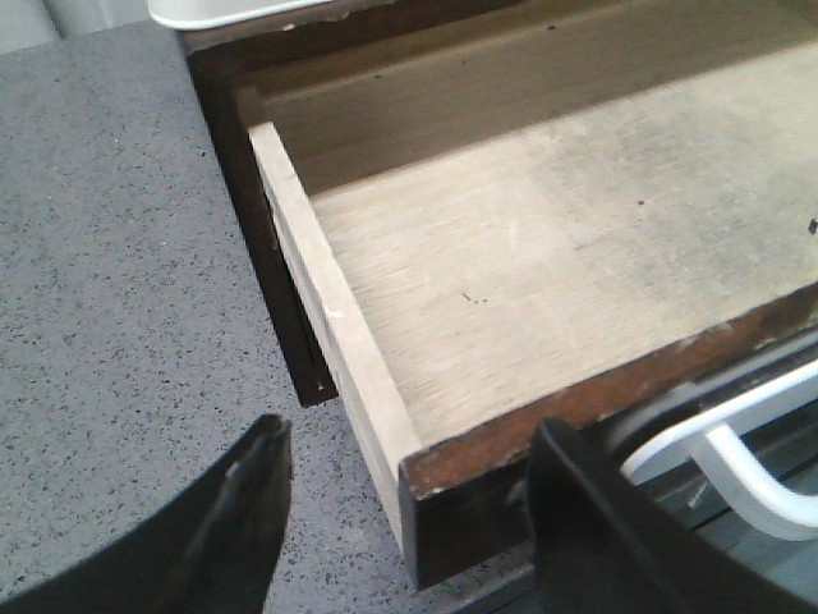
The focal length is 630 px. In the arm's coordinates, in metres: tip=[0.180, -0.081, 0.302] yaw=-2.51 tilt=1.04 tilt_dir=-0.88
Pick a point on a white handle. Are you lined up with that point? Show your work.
White handle: at (782, 512)
Spot straight below the gripper: (410, 480)
Gap right in the picture ≈ 0.085 m
Gap up in the picture ≈ 0.005 m (as if seen from straight overhead; perspective puts the point's pixel below the landing spot)
Picture right, in the arm's axes = (cos(yaw), sin(yaw)) = (cos(-2.51), sin(-2.51)) = (-0.807, -0.590)
Picture up, in the arm's axes = (-sin(yaw), cos(yaw)) = (0.590, -0.807)
Move = gap right × picture right + gap up × picture up = 0.085 × (-0.807, -0.590) + 0.005 × (0.590, -0.807) = (-0.066, -0.054) m
New position = tip + move = (0.180, -0.081) + (-0.066, -0.054) = (0.114, -0.135) m
Distance to move = √((-0.066)² + (-0.054)²) = 0.085 m
Lined up (within 0.02 m)? 0.085 ≥ 0.02, so no
